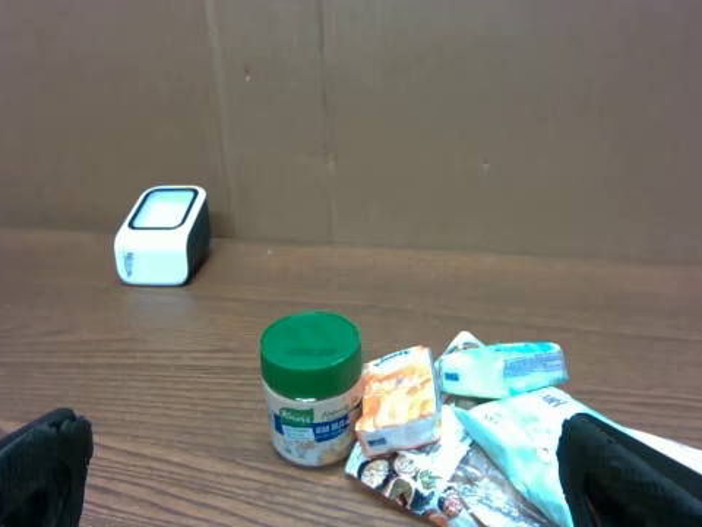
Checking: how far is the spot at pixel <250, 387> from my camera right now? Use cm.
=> 38.8 cm
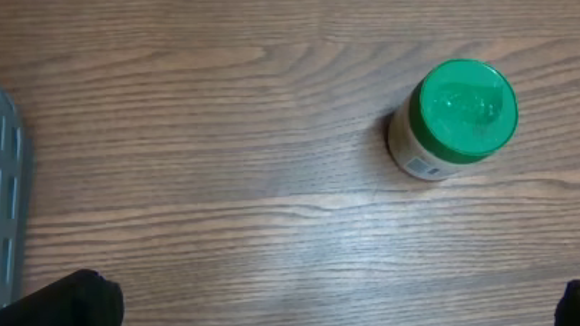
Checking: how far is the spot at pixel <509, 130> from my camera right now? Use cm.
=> 27.7 cm
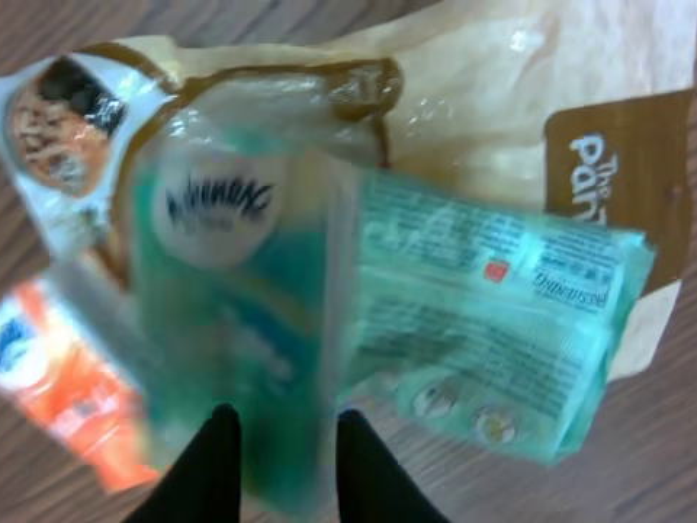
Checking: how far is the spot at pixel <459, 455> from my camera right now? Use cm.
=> 21.4 cm
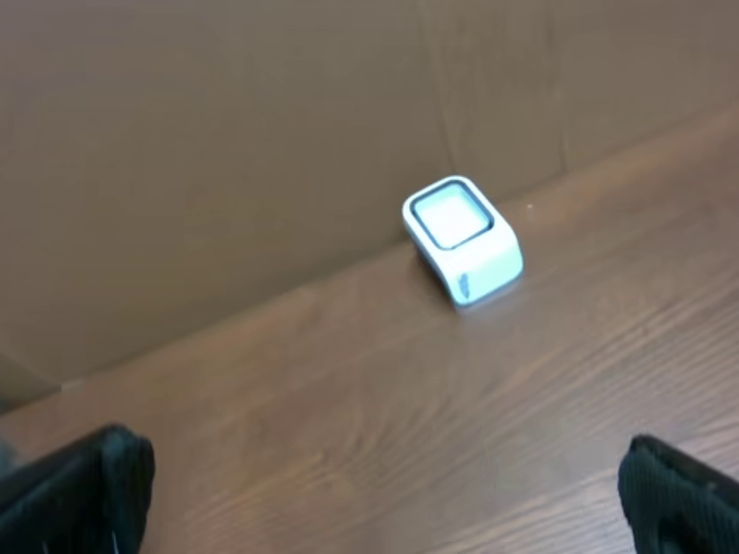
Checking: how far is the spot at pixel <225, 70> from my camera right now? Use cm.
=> 51.4 cm
